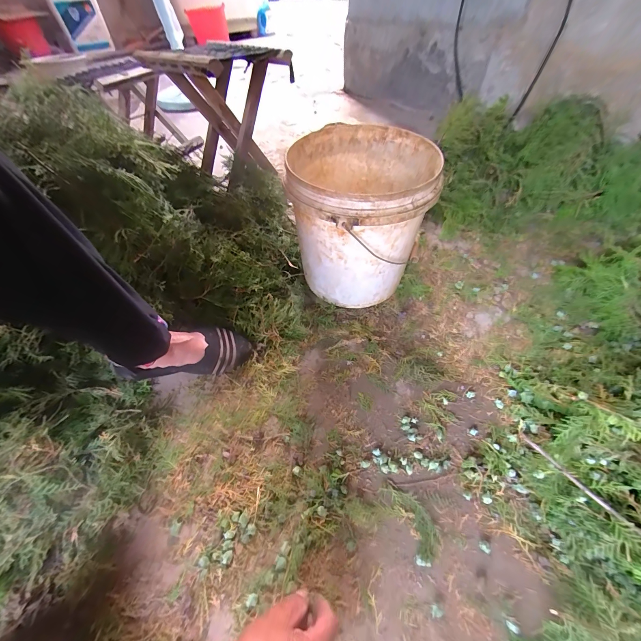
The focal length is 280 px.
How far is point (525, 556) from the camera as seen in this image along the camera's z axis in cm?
33.6

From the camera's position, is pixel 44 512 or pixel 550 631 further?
pixel 44 512

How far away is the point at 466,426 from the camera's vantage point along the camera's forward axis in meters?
0.436

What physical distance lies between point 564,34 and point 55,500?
1349 mm

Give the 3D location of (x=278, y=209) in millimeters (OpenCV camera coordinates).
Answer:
(-114, -298, 750)

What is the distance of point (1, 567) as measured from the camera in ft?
1.097

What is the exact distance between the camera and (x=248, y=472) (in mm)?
409

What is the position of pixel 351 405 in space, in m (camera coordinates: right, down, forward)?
(0.051, 0.141, 0.463)

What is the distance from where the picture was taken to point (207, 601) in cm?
32.4

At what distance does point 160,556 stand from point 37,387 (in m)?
0.334

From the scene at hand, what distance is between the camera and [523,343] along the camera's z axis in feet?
1.705

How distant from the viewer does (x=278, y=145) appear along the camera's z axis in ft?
3.836

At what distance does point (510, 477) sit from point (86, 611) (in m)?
0.545

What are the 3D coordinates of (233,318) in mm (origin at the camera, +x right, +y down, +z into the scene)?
(-168, -4, 539)

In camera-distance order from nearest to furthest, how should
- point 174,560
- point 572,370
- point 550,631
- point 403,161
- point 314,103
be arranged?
point 550,631 < point 174,560 < point 572,370 < point 403,161 < point 314,103

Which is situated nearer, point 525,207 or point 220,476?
point 220,476

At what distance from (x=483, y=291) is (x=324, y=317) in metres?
0.356

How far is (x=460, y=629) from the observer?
30.4 cm

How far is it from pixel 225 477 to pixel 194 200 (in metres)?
0.524

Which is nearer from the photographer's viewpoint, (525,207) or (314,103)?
(525,207)

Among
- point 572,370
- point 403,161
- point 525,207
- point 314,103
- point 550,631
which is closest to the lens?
point 550,631

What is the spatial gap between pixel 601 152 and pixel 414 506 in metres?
0.920

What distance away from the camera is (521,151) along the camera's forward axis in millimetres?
734
